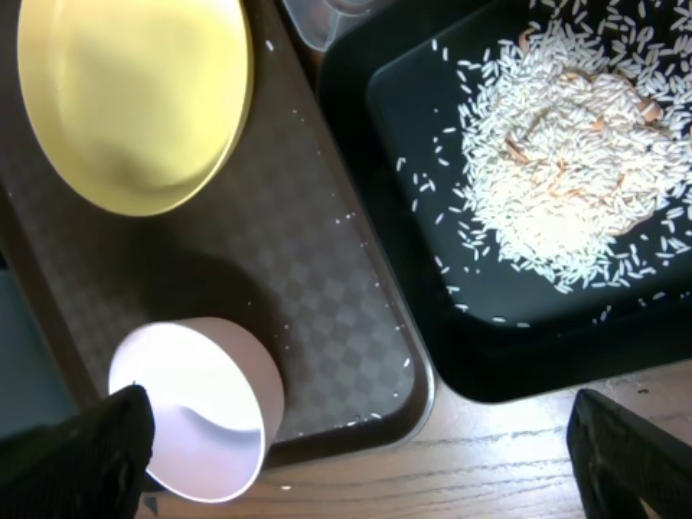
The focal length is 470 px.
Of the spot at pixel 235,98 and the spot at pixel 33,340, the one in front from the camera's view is the spot at pixel 235,98.
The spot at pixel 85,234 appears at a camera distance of 35.6 centimeters.
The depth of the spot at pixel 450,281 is 25.7 centimeters.
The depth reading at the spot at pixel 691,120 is 19.8 centimeters.
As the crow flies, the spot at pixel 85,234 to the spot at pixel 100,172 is 5.5 centimeters.
